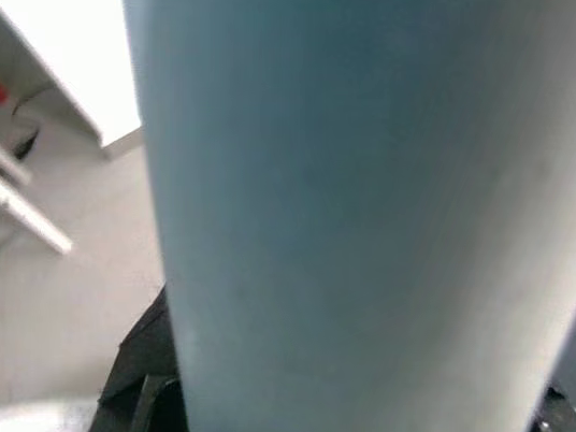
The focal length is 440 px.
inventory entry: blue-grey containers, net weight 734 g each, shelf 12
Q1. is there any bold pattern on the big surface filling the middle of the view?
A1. no, it looks plain and smooth, with just soft shading across it.

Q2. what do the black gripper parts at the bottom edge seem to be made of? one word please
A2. plastic

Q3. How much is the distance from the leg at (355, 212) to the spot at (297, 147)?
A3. 1.0 centimetres

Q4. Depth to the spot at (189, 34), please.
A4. 5.1 centimetres

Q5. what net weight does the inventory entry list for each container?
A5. the entry lists a net weight of 734 g each.

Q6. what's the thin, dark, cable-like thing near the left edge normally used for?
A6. a cable like that is normally used to carry power or signals to a device.

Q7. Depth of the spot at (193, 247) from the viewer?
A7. 6.0 centimetres

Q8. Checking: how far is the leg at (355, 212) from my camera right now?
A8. 5.1 centimetres

